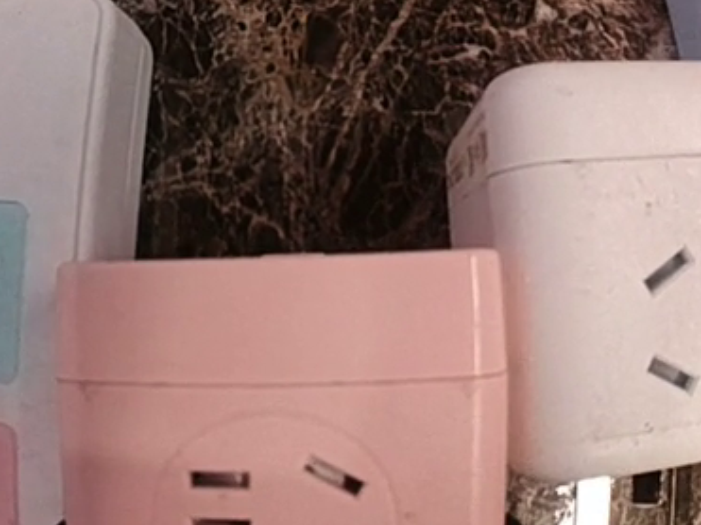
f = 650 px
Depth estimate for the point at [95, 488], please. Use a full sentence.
The range from the camera to the point at [95, 488] is 0.074m.
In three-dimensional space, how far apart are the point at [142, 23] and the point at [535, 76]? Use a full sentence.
The estimated distance from the point at [535, 76] to the point at [142, 23] is 0.099m.
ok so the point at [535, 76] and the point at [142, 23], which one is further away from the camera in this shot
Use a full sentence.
Measured from the camera, the farther of the point at [535, 76] and the point at [142, 23] is the point at [142, 23].
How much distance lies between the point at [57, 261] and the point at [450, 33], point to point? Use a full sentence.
The point at [57, 261] and the point at [450, 33] are 0.097m apart.
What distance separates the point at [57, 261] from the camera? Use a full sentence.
The picture puts the point at [57, 261] at a depth of 0.107m.
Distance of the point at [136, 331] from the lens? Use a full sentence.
The camera sees the point at [136, 331] at a depth of 0.075m.
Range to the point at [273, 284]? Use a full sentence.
The camera sees the point at [273, 284] at a depth of 0.075m.
